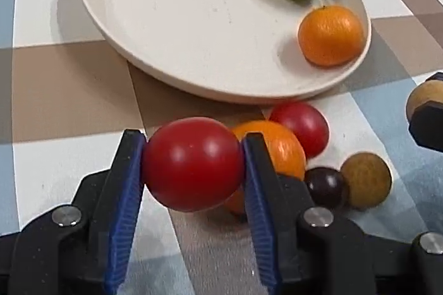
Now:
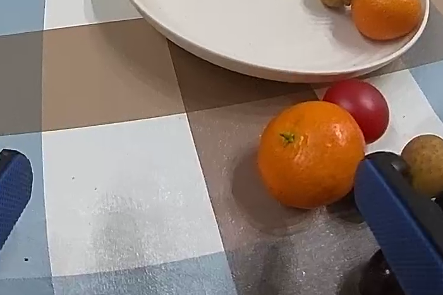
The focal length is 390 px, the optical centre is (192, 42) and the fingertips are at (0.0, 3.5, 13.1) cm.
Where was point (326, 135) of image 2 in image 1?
[270, 150]
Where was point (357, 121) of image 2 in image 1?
[298, 139]
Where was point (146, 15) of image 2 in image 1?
[109, 37]
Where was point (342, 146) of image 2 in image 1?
[285, 160]
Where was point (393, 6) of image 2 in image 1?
[337, 34]
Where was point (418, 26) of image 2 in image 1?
[359, 53]
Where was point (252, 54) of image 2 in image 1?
[205, 76]
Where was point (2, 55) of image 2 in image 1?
out of view
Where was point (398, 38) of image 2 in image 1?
[341, 64]
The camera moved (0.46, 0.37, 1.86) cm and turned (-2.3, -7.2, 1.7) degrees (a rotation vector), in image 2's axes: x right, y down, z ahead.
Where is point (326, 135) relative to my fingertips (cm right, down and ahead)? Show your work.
Match in image 1: (270, 150)
Lens distortion: too large to triangulate
Estimated depth ≈ 13.1 cm
Right of the camera ≈ 4.8 cm
Down from the camera ≈ 3.3 cm
Offset = (right, down, depth) - fingertips = (4.8, 3.3, 13.1) - (0.0, 3.5, 13.1) = (4.8, -0.2, 0.0) cm
Between the fingers? maybe
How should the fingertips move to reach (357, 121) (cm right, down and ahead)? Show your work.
Match in image 1: (298, 139)
Lens distortion: too large to triangulate
Estimated depth ≈ 15.1 cm
Right of the camera ≈ 6.9 cm
Down from the camera ≈ 3.3 cm
Offset = (right, down, depth) - fingertips = (6.9, 3.3, 15.1) - (0.0, 3.5, 13.1) = (6.9, -0.2, 2.0) cm
Between the fingers? no
